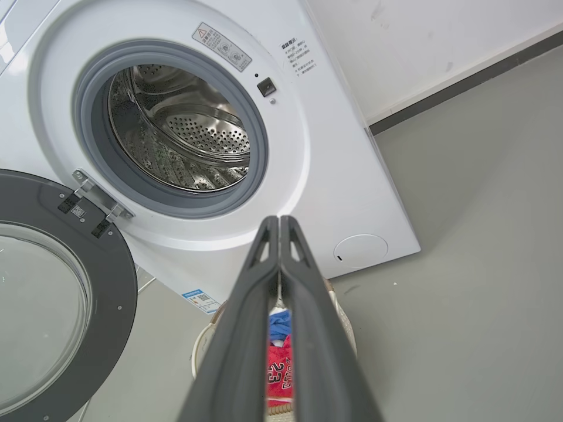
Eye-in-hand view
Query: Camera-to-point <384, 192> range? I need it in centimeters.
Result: 52.7 centimetres
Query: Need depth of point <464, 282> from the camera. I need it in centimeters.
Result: 56.6 centimetres
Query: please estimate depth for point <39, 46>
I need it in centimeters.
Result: 39.7 centimetres
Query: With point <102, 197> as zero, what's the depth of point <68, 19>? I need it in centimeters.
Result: -20.5 centimetres
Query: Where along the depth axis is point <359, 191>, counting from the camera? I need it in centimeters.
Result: 52.7 centimetres
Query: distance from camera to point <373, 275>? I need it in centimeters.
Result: 68.9 centimetres
